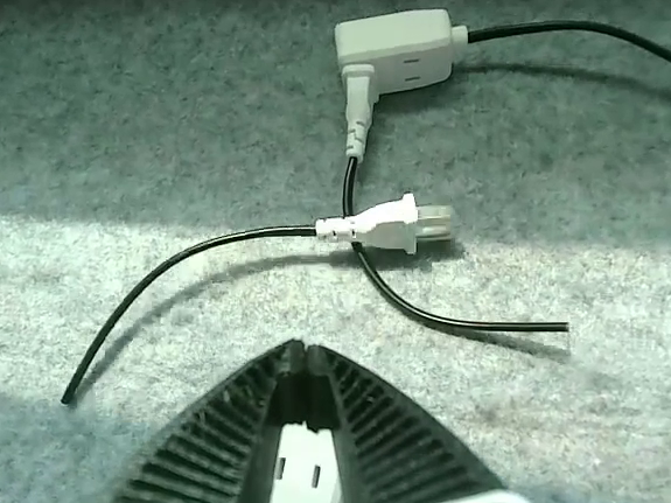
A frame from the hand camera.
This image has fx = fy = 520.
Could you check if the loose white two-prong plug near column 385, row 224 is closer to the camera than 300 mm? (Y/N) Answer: Y
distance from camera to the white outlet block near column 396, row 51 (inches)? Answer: 8.4 in from the camera.
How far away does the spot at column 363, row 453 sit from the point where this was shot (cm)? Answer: It's roughly 9.1 cm from the lens.
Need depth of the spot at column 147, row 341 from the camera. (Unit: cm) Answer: It's about 21.4 cm away.
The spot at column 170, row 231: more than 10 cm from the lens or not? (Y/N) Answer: Y
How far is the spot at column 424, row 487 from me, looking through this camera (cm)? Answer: Approximately 8.4 cm.
